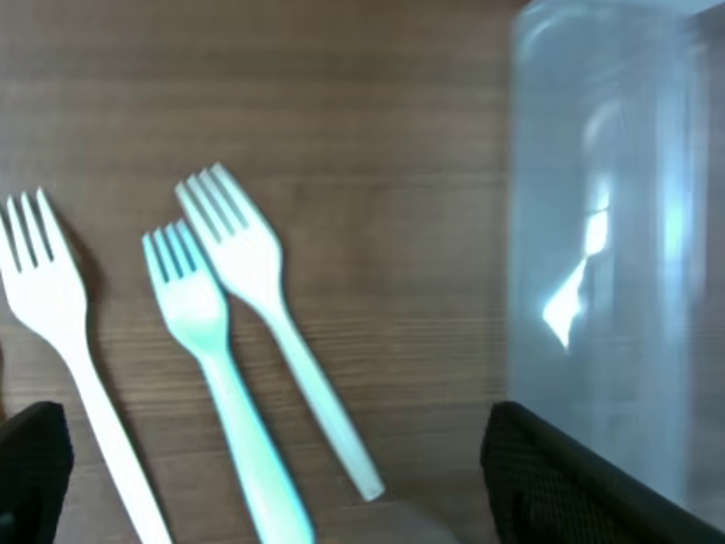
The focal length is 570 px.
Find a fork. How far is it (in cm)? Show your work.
Location: (224, 217)
Edge pixels: (202, 170), (372, 499)
Size in the image = sqrt((372 - 202)^2 + (499 - 170)^2) = 370 px
True size: about 16.8 cm
Depth = focal length * true size / size in the image = 570 * 16.8 / 370 = 25.9 cm
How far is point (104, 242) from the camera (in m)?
0.240
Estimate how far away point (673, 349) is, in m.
0.301
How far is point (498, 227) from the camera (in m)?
0.279
